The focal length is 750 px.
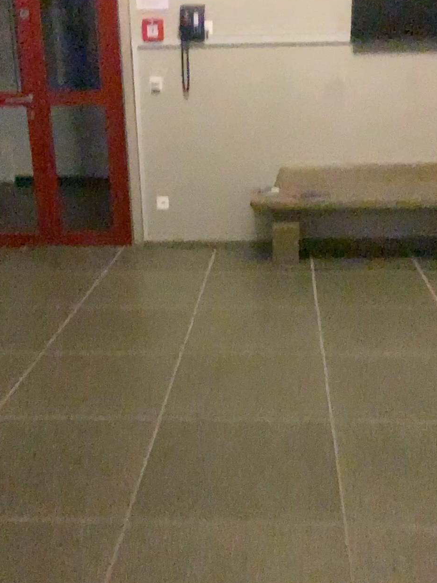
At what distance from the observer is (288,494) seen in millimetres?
2442

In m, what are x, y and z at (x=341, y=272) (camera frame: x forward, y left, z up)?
(4.69, -0.77, 0.12)

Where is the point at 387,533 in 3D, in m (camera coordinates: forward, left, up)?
(2.22, -0.51, -0.73)

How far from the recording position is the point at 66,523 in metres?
2.33

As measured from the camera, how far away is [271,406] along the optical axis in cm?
305

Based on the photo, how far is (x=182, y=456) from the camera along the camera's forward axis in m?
2.70

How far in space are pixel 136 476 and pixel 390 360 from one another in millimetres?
1412

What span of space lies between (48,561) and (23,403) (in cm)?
108

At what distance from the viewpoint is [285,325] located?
3.88m

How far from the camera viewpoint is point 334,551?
215 cm

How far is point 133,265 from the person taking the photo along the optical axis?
4.95m

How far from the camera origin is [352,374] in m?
3.31

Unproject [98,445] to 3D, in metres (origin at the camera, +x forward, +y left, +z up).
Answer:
(2.79, 0.45, -0.57)

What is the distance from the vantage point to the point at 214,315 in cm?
405
